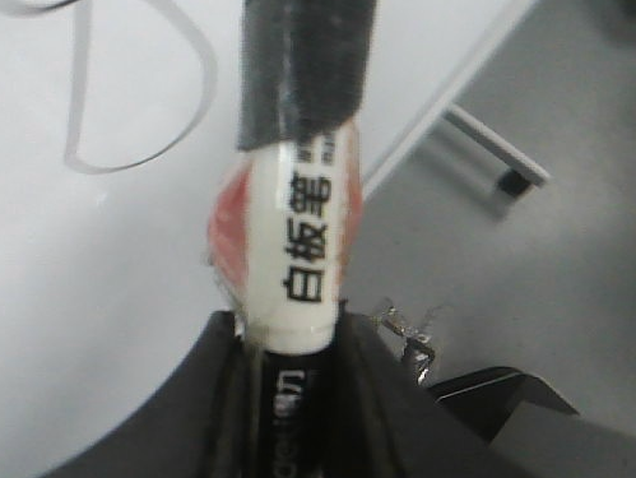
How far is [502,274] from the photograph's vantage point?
46.94 inches

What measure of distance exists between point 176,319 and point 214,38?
0.496 ft

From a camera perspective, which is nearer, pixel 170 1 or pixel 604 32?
pixel 170 1

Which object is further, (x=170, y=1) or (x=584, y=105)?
(x=584, y=105)

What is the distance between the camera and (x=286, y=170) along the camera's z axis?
93 mm

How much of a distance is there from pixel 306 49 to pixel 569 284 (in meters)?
1.22

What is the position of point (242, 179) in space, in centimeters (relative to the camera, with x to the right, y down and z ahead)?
(-1.2, -1.0, 10.2)

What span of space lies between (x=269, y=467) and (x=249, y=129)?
59 mm

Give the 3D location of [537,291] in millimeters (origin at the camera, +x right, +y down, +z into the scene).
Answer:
(407, 96, 1191)

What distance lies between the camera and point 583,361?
1160mm

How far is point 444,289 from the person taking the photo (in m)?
1.17

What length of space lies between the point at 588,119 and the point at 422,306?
561 mm

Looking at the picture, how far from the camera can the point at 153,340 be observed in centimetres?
33.8

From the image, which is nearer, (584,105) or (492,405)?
(492,405)

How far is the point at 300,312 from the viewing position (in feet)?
0.33

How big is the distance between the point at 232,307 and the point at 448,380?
1.05 meters

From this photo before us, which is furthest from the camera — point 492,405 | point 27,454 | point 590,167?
point 590,167

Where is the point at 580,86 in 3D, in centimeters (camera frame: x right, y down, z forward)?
(56.1, -32.8, 136.1)

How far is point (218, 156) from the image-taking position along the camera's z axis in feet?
1.05

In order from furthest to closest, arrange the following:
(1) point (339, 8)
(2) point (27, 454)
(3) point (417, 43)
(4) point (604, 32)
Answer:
1. (4) point (604, 32)
2. (3) point (417, 43)
3. (2) point (27, 454)
4. (1) point (339, 8)

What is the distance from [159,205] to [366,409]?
0.775ft

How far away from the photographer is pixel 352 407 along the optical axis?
0.10m

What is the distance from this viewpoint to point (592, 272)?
3.998 feet
